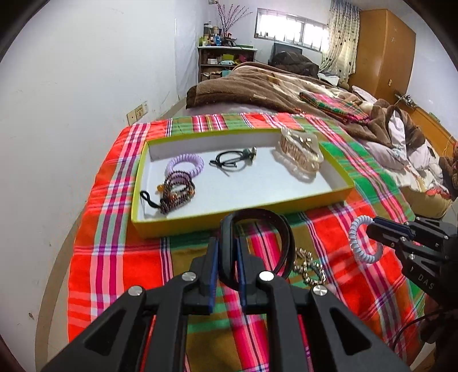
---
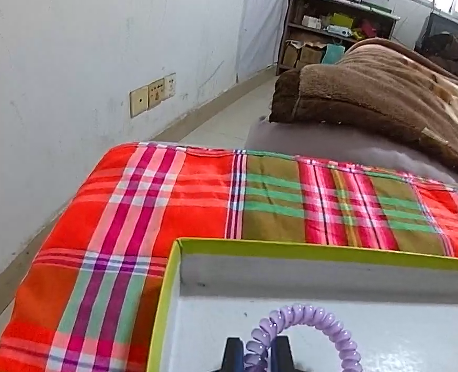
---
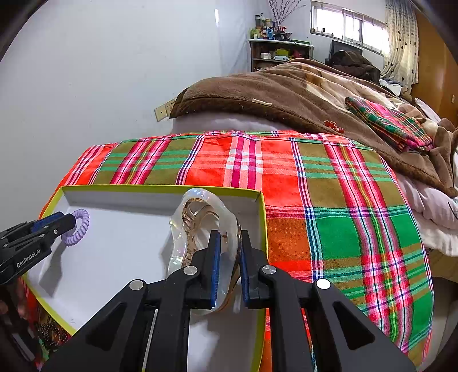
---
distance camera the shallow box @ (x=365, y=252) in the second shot Around 15.8 cm.
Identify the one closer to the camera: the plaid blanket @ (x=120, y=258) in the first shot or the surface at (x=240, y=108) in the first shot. The plaid blanket @ (x=120, y=258) in the first shot.
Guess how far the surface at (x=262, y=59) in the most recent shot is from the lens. Approximately 163.1 cm.
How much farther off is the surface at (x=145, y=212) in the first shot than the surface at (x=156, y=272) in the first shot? Just about 4.2 cm.
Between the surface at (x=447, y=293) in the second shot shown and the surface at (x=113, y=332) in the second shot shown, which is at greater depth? The surface at (x=447, y=293) in the second shot shown is further.
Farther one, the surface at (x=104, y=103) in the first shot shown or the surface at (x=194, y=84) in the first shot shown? The surface at (x=194, y=84) in the first shot shown is further.
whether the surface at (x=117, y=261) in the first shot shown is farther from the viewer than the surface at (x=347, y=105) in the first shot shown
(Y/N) N.
